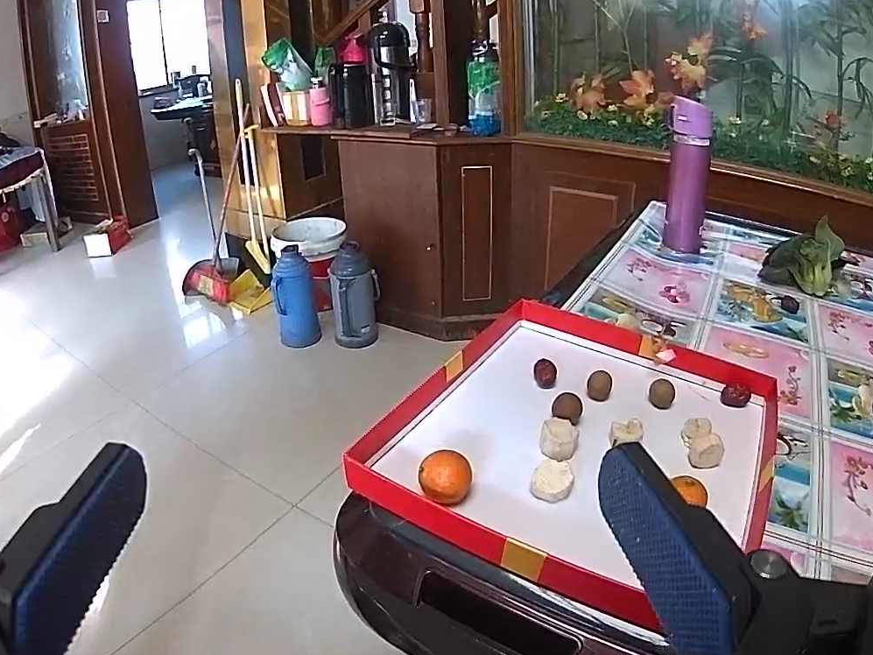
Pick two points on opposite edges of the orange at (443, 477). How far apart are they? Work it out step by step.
Real size ≈ 3.3 cm
Opposite edges: (418, 477), (472, 477)
Apparent size = 472 - 418 = 54 px
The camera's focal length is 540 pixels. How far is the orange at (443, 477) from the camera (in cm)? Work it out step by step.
Distance = focal length · real size / apparent size = 540 · 3.3 / 54 = 33.0 cm
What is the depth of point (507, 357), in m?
0.469
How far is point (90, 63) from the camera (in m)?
3.090
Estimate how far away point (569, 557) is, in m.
0.272
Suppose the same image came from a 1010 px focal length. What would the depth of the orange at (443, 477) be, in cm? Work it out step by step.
Distance = focal length · real size / apparent size = 1010 · 3.3 / 54 = 61.7 cm
